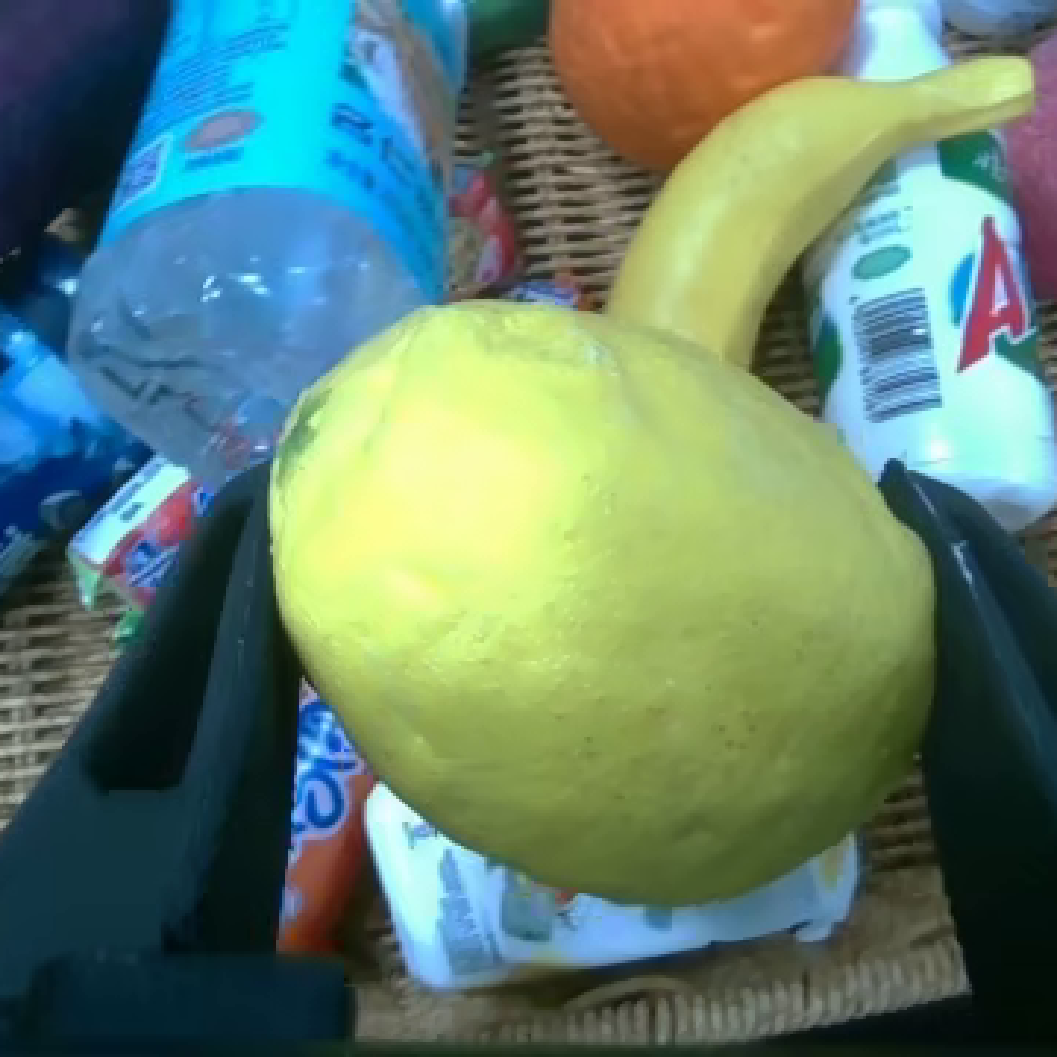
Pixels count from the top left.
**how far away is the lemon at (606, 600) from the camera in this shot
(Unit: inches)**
3.3

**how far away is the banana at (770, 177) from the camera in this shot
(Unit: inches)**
8.3

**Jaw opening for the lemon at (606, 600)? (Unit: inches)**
2.3

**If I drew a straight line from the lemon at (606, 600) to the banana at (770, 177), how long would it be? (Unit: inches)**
6.3

